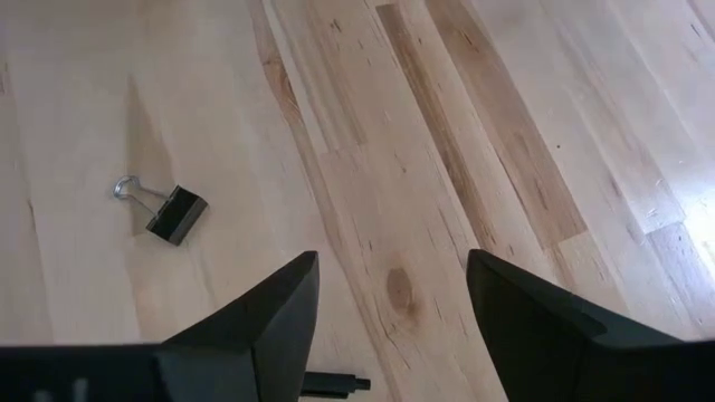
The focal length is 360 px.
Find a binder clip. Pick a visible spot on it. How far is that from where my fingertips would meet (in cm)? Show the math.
Where the fingertips would meet: at (398, 262), depth ≈ 10.9 cm
Binder clip: at (182, 208), depth ≈ 22.0 cm
Ahead = object depth − fingertip depth = 22.0 − 10.9 = 11.1 cm
Right of the fingertips ≈ -12.1 cm
Down from the fingertips ≈ -1.4 cm
Straight-line distance = √(ahead² + right² + down²) = √(11.1² + (-12.1)² + (-1.4)²) = 16.5 cm
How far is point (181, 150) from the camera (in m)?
0.24
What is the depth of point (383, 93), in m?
0.28
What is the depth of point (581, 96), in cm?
30.4
